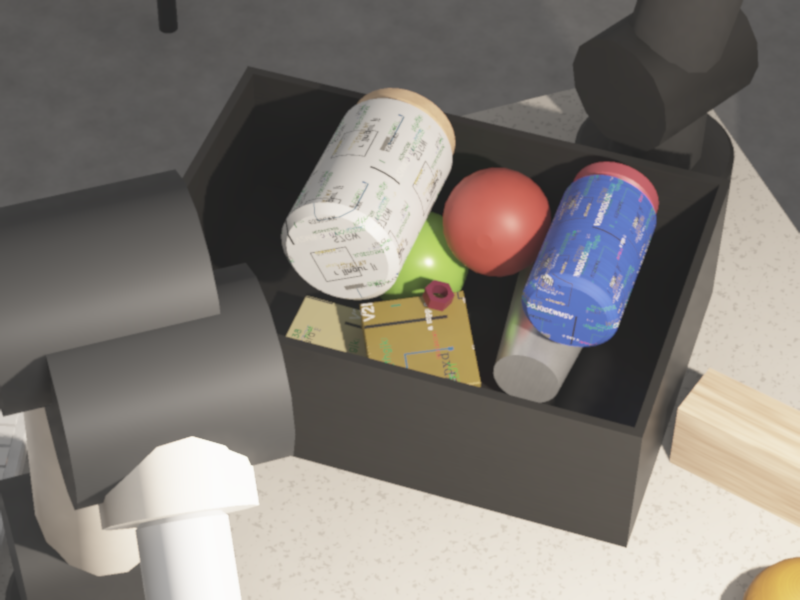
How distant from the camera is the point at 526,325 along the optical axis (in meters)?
1.643

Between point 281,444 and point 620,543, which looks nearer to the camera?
point 281,444

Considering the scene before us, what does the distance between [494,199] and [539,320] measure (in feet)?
0.316

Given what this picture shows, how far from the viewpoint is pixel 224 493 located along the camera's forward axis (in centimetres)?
116.4

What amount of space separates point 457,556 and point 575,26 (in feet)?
6.057

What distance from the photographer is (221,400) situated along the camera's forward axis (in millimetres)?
1157

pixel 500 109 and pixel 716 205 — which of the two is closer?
pixel 716 205

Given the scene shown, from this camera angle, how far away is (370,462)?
1.614 meters

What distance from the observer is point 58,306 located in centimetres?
114.1

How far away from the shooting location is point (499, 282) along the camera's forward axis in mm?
1756

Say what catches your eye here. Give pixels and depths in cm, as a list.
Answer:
- jar (591, 255): 158.7 cm

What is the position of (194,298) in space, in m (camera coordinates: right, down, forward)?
(-0.105, -0.001, 1.158)

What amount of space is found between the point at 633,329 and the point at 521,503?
202 mm

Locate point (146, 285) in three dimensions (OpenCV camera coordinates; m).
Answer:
(-0.128, -0.007, 1.151)

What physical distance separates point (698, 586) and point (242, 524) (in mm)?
320

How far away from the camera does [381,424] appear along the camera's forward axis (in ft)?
5.181

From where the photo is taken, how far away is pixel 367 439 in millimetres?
1596

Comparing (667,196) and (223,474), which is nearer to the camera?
(223,474)
